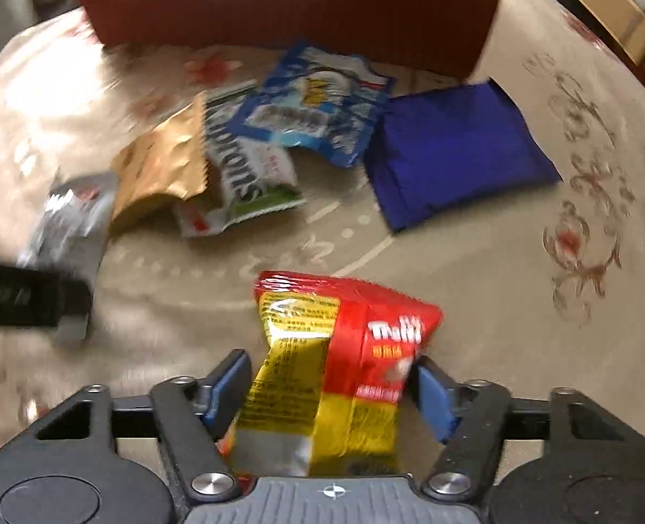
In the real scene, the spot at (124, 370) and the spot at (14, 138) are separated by 20cm, point to point.
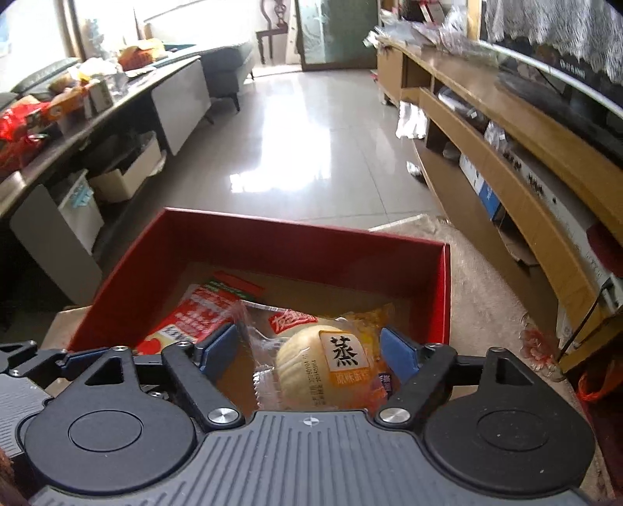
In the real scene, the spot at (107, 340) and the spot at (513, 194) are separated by 53cm, point to point.
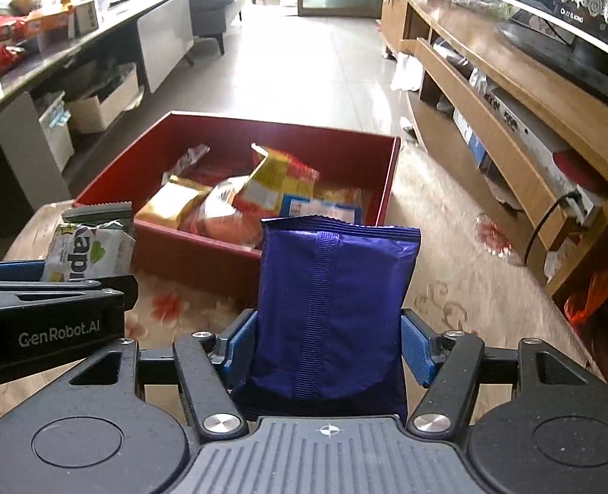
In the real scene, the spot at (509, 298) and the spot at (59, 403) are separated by 33cm, point to point.
